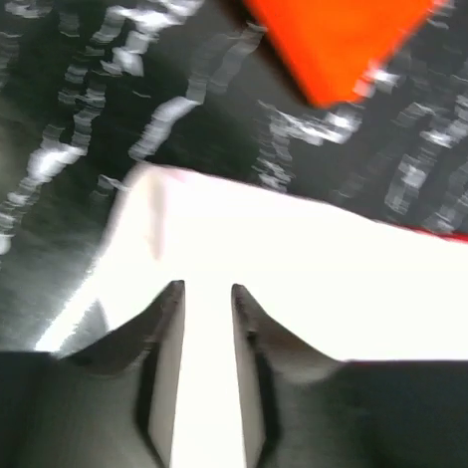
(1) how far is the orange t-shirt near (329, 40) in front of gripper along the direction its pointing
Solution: 0.164 metres.
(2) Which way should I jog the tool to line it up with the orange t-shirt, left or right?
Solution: Right.
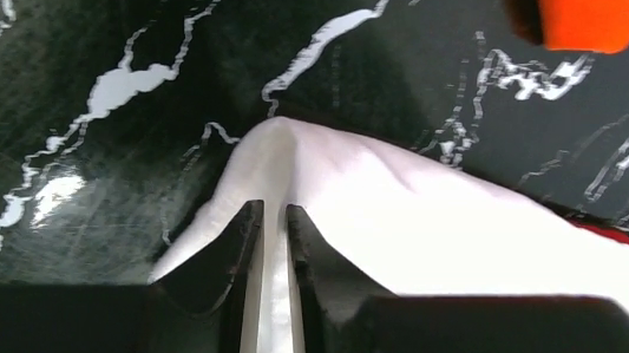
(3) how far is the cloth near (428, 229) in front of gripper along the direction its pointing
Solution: 0.024 metres.
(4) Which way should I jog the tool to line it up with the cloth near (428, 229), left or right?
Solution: Right.
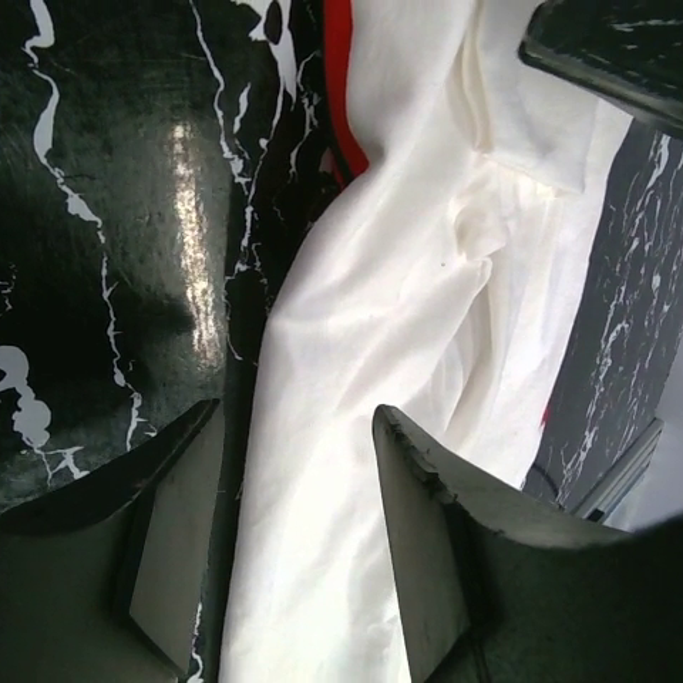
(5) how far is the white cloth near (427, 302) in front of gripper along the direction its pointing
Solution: 0.068 metres.
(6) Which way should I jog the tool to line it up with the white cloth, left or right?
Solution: Right.
